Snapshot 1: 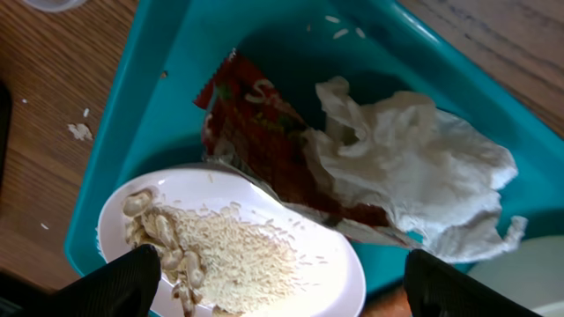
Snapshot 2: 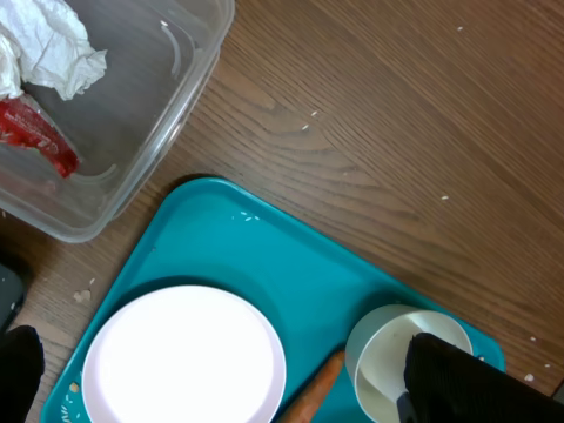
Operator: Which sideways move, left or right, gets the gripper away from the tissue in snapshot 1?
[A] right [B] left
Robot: B
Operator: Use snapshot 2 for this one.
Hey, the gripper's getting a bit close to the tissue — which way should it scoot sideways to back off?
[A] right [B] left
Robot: A
